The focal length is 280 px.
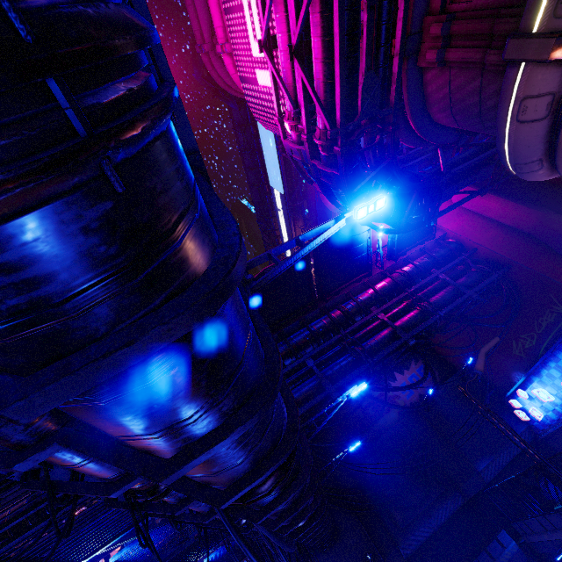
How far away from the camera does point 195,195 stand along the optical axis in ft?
5.98

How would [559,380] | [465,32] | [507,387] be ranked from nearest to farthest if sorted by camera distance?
[465,32] < [559,380] < [507,387]

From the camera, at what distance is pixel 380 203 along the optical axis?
5.48 m

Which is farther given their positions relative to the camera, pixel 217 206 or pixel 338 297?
pixel 338 297

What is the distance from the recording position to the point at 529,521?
15.7 meters

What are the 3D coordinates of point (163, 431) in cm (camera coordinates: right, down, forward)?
(-93, 119, 222)

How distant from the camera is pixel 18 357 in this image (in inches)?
53.7

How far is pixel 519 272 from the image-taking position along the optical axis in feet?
55.6

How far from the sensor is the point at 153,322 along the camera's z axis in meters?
1.44

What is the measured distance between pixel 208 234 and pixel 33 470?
477cm

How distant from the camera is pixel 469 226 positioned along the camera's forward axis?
64.7 ft

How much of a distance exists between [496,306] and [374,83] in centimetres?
1801

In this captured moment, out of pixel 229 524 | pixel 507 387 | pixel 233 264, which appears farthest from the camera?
pixel 507 387

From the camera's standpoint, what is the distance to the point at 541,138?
716 centimetres

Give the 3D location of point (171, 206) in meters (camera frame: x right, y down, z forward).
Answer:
(-0.59, -0.40, 1.51)

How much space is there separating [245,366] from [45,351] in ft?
5.09

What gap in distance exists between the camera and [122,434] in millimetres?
2178

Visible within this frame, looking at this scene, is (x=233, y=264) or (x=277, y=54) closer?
(x=233, y=264)

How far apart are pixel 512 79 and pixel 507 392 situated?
2263cm

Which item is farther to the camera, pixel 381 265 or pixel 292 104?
pixel 381 265

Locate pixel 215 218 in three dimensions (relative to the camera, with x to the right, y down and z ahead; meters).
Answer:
(-0.48, -0.46, 2.08)

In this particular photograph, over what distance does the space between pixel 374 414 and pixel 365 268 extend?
1500 cm

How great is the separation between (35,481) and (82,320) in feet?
14.4
